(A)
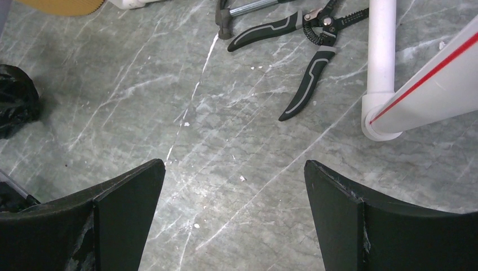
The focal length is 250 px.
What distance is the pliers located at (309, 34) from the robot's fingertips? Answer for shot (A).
8.7 inches
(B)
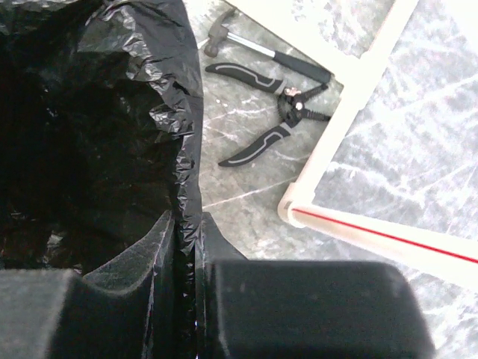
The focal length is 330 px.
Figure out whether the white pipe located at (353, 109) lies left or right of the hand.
Right
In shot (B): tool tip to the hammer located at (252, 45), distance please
12.8 inches
